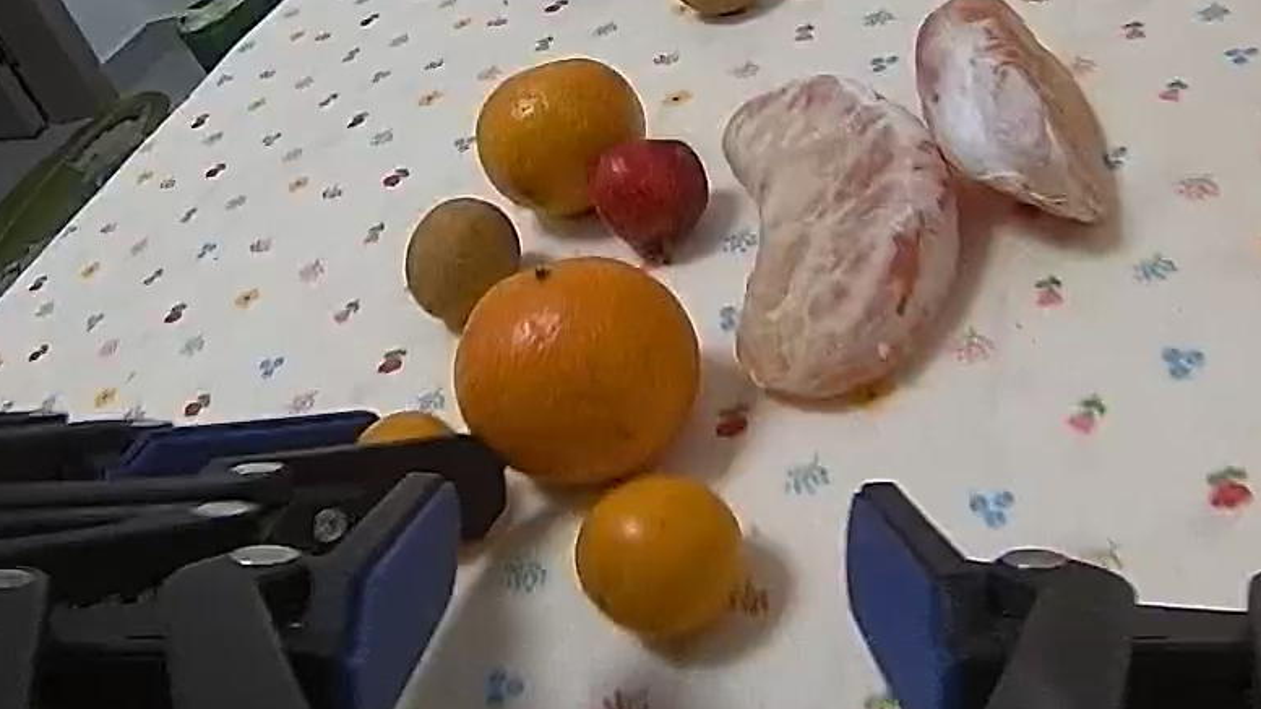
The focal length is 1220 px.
Which is smaller in the real world: the peeled pink pomelo segment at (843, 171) or the small red fruit at (645, 185)?
small red fruit
Moving the peeled pink pomelo segment toward the small red fruit at (645, 185): is that a move to the left or to the right in this view?
left
